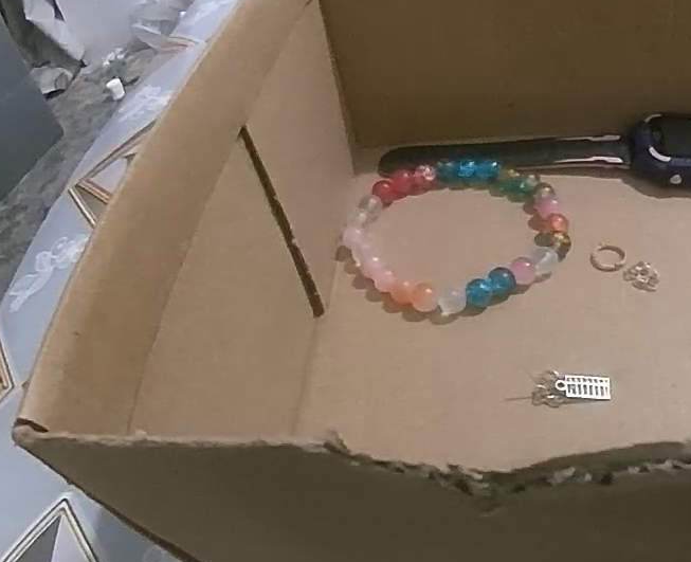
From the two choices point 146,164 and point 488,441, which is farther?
point 488,441

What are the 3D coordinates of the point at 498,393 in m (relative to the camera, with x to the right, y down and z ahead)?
(0.051, 0.037, 0.208)

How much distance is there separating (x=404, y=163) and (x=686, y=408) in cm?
16.5

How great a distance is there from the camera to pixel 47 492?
0.235 meters

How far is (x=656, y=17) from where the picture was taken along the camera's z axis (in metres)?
0.233

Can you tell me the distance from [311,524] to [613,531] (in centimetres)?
5.0

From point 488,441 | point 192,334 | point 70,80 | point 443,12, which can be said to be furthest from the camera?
point 70,80

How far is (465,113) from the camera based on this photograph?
0.287 m

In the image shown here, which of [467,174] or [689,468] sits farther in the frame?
[467,174]

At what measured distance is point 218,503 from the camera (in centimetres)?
10.3

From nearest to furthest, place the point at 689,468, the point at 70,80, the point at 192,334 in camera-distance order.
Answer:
1. the point at 689,468
2. the point at 192,334
3. the point at 70,80

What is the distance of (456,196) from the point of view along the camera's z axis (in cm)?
27.2

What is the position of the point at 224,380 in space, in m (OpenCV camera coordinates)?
(-0.032, 0.025, 0.170)

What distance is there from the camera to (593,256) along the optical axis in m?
0.232

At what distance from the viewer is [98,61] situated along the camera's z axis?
1851 mm

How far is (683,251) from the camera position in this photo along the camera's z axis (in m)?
0.225

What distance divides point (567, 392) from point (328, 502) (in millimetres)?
132

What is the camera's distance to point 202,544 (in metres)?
0.129

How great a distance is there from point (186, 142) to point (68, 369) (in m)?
0.069

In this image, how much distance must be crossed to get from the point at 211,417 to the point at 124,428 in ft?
0.128

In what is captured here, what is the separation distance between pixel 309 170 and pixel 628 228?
125 millimetres

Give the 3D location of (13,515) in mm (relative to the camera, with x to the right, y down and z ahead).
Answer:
(-144, 85, 233)

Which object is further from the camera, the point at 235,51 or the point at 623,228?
the point at 623,228
